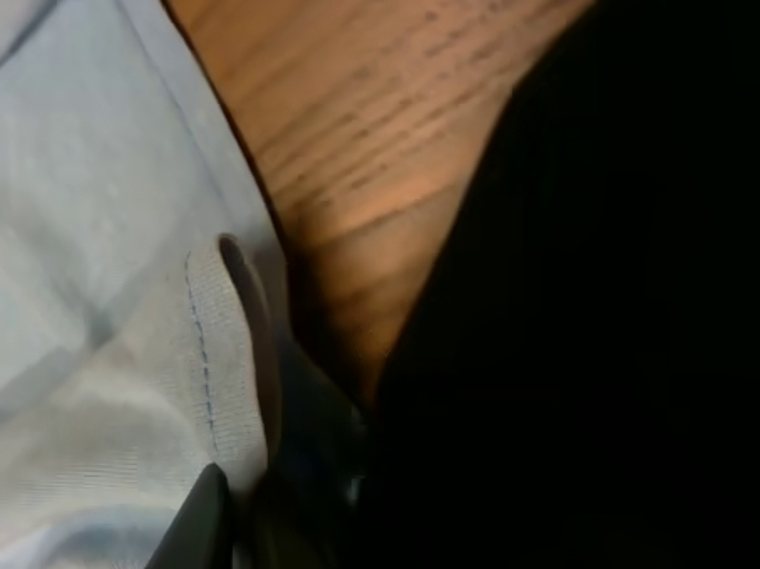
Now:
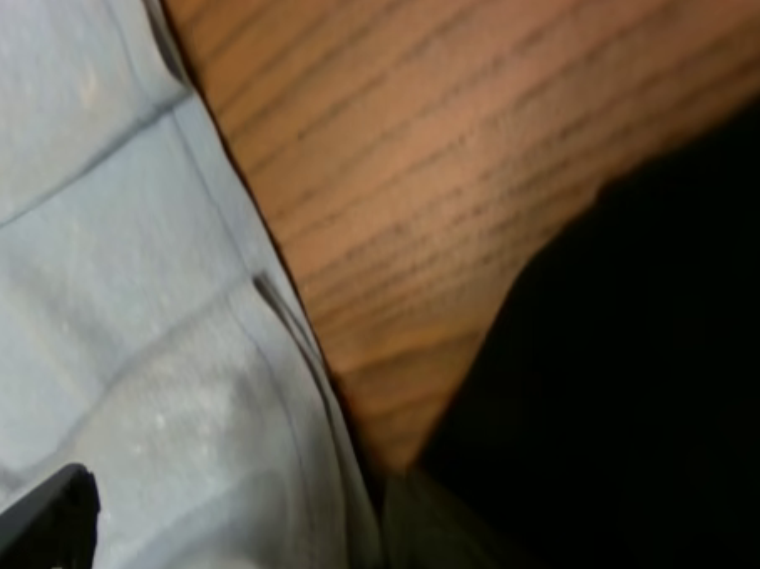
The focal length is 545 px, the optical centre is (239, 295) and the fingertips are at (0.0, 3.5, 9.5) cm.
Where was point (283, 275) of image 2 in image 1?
[237, 149]
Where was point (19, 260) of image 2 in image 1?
out of view
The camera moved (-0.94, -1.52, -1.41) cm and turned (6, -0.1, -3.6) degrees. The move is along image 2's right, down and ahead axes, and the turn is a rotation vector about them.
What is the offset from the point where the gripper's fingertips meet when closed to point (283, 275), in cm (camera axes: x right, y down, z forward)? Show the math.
In image 1: (237, 149)
Lens distortion: small
Corrected for the turn = (237, 149) rotated by (-6, 0.1, 3.6) degrees = (245, 209)
Shift in y = 209 - 275 = -66 px
Pixels from centre = 209 - 295 = -86 px
Depth = (focal length · move down - pixels from centre · move ahead) / shift = (545 · (-1.52) - (-86) · (-1.41)) / (-66) = (-828.4 - 121.26) / (-66) = -949.66 / (-66) = 14.4 cm
Right of the camera = (x - centre x) · depth / focal length = (283 - 239) · 14.4 / 545 = 1.2 cm
Down from the camera = (y - centre y) · depth / focal length = (275 - 295) · 14.4 / 545 = -0.5 cm
Offset = (right, down, depth) - fingertips = (1.2, -0.5, 14.4) - (0.0, 3.5, 9.5) = (1.2, -4.0, 4.9) cm
Would the fingertips close on that exact spot? no
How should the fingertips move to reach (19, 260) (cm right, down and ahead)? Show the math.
In image 1: out of view, so can't triangulate
Estimated depth ≈ 17.9 cm
Right of the camera = (x - centre x) · depth / focal length = (19 - 239) · 17.9 / 545 = -7.2 cm
Down from the camera = (y - centre y) · depth / focal length = (260 - 295) · 17.9 / 545 = -1.1 cm
Offset = (right, down, depth) - fingertips = (-7.2, -1.1, 17.9) - (0.0, 3.5, 9.5) = (-7.2, -4.6, 8.4) cm
Would the fingertips close on that exact spot? no
